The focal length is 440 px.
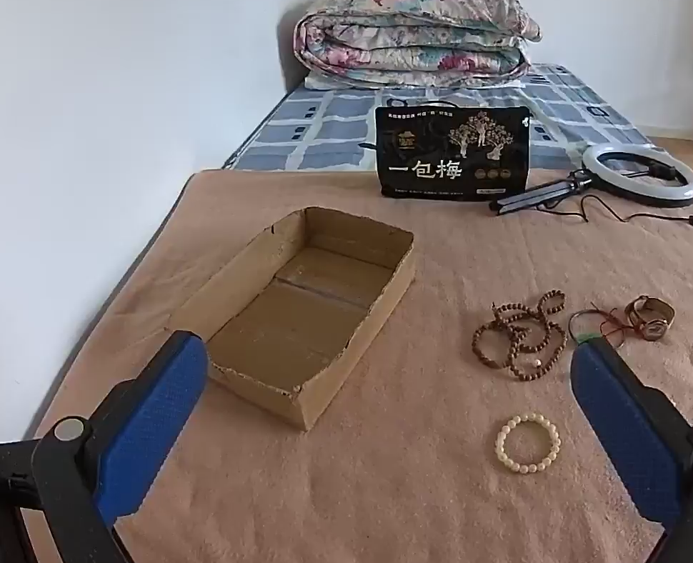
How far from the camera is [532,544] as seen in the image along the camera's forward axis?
0.282 m

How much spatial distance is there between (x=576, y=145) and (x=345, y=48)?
0.726 m

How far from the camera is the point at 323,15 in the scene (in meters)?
1.091

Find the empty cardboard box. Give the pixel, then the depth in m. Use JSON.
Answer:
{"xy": [311, 305], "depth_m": 0.512}

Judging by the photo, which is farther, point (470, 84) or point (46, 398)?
point (470, 84)

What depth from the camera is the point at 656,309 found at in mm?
442

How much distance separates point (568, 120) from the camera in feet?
3.249

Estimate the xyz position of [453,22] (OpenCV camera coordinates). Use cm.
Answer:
(29.8, -73.1, 107.1)

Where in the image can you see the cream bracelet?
[527,446]

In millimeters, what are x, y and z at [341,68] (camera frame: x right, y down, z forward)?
(-24, -629, 1200)

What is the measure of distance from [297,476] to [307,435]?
44 mm

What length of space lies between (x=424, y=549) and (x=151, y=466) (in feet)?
0.951

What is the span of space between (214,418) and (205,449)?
0.118ft

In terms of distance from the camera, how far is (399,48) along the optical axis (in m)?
1.164

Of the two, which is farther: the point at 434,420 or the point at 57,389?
the point at 57,389

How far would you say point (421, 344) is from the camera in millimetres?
460

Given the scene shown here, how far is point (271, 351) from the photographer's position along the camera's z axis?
1.507 ft

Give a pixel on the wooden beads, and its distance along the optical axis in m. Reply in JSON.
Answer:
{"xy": [521, 337], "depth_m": 0.435}

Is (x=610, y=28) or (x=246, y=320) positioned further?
(x=610, y=28)

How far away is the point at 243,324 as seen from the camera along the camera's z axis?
0.496 metres
